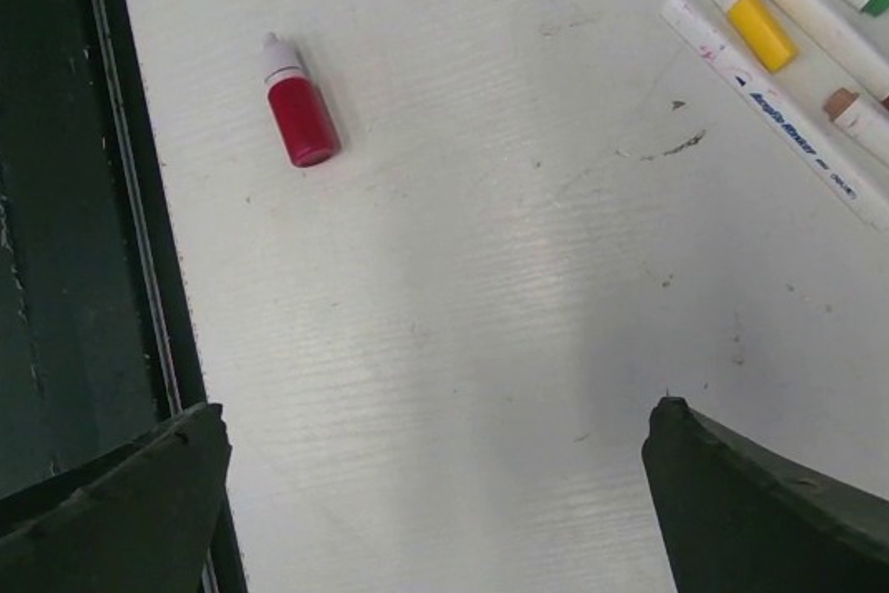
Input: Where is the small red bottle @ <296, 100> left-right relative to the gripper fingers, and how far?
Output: 2.4 inches left
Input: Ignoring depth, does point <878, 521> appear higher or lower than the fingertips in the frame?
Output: lower
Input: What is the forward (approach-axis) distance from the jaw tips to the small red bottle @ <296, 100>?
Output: ~7.4 inches
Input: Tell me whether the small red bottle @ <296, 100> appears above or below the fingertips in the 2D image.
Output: above
